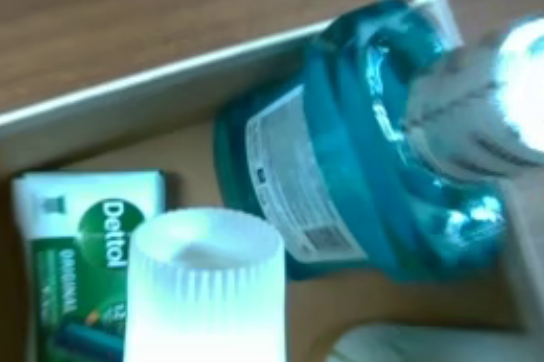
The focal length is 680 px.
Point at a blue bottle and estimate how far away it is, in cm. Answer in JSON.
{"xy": [371, 147], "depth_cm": 18.0}
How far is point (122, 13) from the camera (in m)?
0.295
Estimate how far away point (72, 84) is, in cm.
28.8
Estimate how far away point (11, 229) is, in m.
0.275
